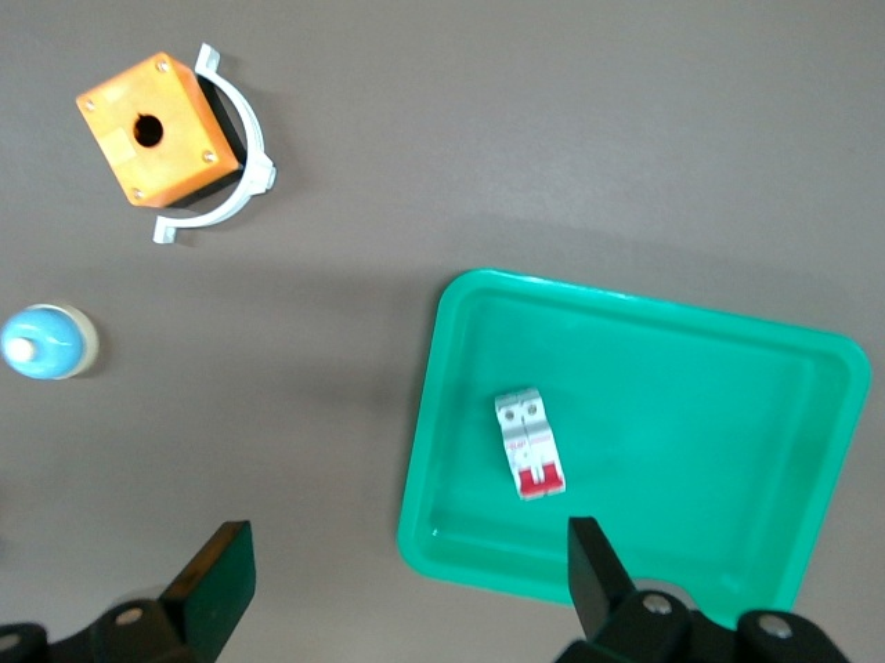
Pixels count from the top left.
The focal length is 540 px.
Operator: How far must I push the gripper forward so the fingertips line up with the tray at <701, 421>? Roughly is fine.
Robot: Something like 0.27m.
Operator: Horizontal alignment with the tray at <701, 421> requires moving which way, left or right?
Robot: The answer is right.
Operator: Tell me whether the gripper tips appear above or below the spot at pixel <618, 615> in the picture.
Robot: In the picture, the gripper tips are above the spot at pixel <618, 615>.
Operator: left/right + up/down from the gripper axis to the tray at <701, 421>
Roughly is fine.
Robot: The gripper should go 0.22m right and 0.04m down.
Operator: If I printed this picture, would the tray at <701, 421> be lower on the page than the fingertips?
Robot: No.
